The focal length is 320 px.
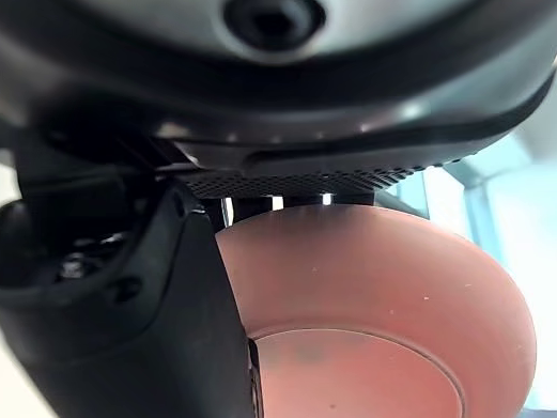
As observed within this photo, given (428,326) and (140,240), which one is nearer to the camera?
(140,240)

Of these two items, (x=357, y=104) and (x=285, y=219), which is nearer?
(x=357, y=104)

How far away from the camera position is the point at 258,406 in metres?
0.102

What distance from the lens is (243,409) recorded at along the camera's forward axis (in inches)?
3.31

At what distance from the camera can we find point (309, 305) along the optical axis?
10.0 cm

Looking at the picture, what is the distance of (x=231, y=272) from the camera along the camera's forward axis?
4.29 inches

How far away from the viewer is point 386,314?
0.098 meters

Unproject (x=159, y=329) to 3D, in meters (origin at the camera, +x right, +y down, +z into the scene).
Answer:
(-0.020, 0.020, 0.053)

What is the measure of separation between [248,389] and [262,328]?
1.8 centimetres

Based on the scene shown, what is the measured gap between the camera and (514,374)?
4.15 inches

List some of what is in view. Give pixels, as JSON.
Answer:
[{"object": "pink bowl", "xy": [381, 355]}]

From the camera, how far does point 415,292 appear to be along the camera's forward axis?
99mm

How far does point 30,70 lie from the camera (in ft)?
0.151

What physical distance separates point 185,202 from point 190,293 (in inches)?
0.71

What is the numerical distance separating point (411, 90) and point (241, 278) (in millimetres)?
79

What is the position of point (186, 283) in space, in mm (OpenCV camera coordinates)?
(-17, 14, 61)

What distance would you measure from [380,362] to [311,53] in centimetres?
9.9

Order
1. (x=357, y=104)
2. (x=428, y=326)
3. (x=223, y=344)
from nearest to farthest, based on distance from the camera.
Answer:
(x=357, y=104)
(x=223, y=344)
(x=428, y=326)
